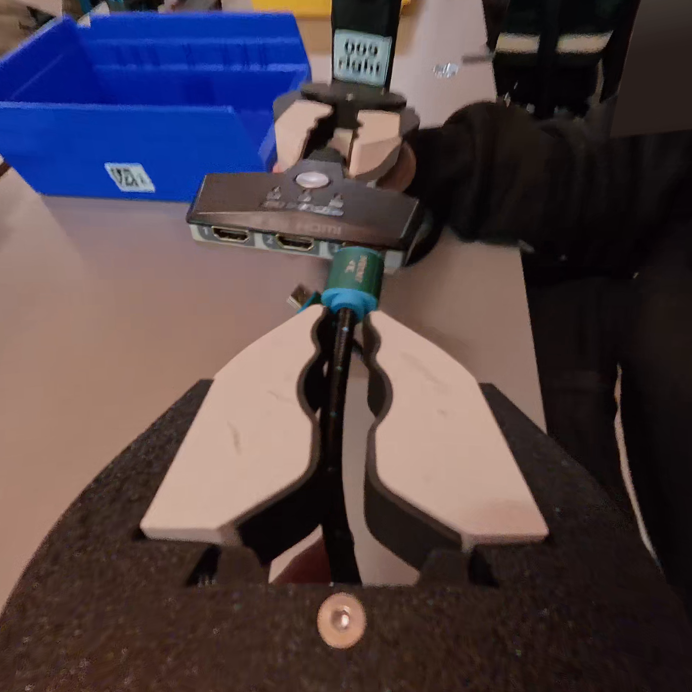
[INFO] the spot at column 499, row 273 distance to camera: 34.1 cm.
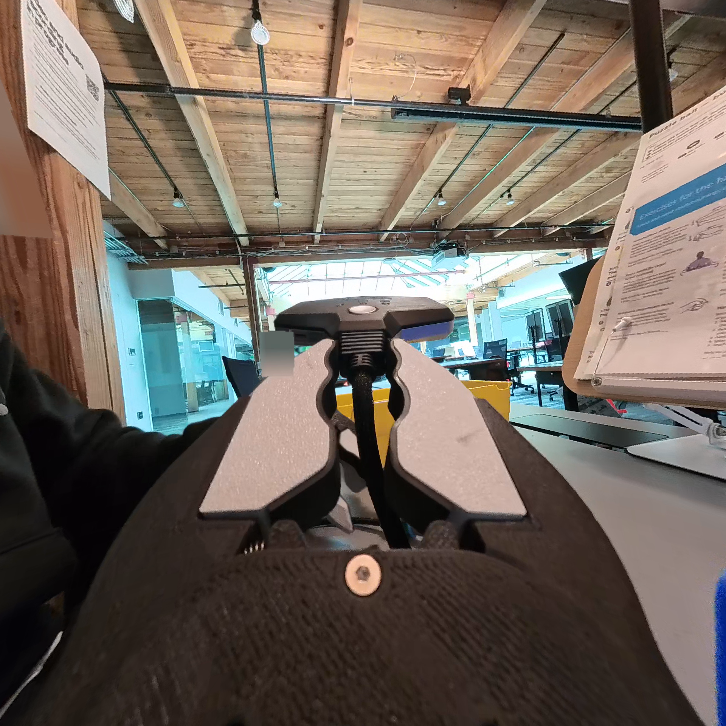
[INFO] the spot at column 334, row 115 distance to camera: 279.8 cm.
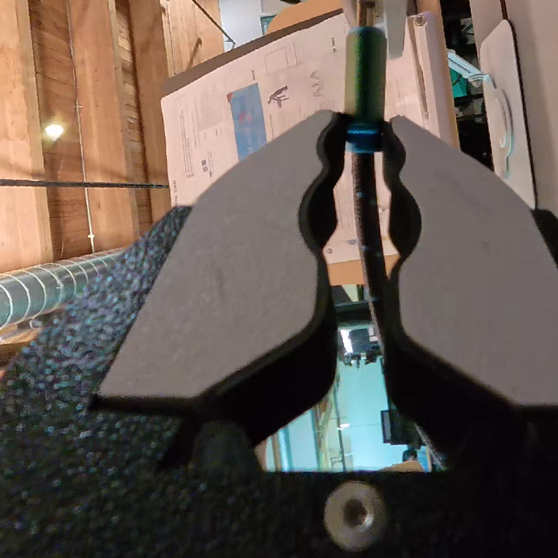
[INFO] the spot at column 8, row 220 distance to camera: 359.3 cm.
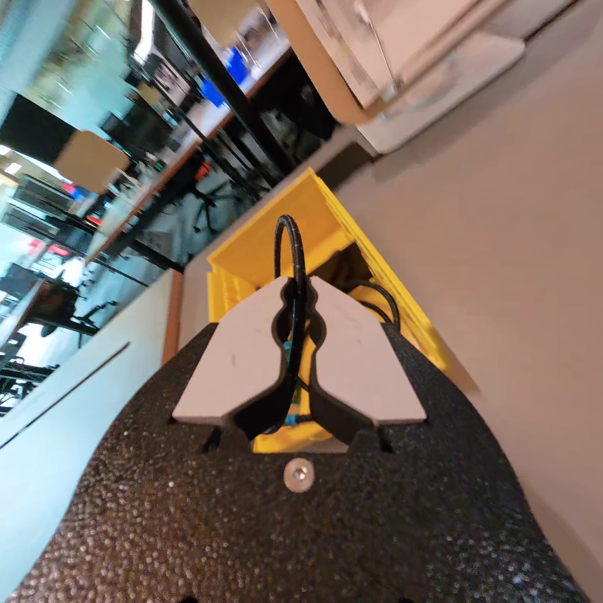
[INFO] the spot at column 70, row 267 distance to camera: 445.3 cm.
